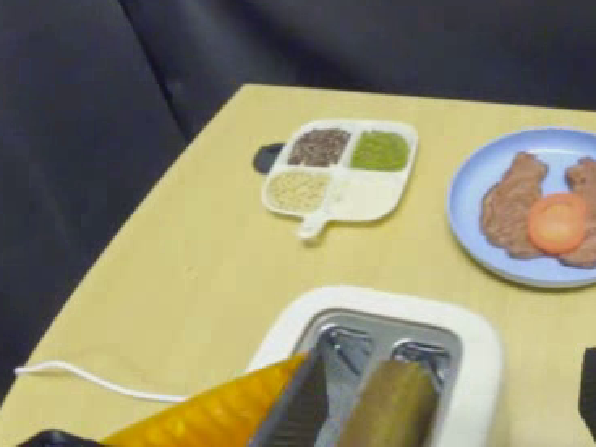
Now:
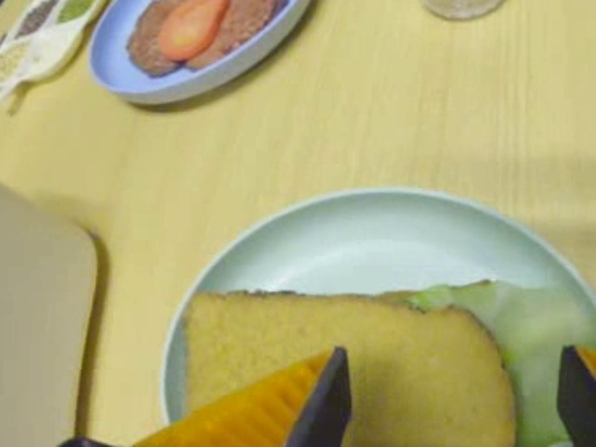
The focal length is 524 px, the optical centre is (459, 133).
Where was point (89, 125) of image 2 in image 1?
[442, 286]
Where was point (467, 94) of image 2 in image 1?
out of view
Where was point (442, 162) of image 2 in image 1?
out of view
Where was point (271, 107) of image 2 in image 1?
out of view
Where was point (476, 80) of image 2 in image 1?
out of view
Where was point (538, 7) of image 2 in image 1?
out of view
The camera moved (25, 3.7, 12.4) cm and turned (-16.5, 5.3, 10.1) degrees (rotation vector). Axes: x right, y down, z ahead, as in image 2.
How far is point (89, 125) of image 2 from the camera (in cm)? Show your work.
Match in image 1: (442, 286)
Lens distortion: too large to triangulate
Estimated depth ≈ 33.4 cm
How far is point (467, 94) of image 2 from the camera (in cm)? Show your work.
Match in image 1: out of view, so can't triangulate
Estimated depth ≈ 30.7 cm
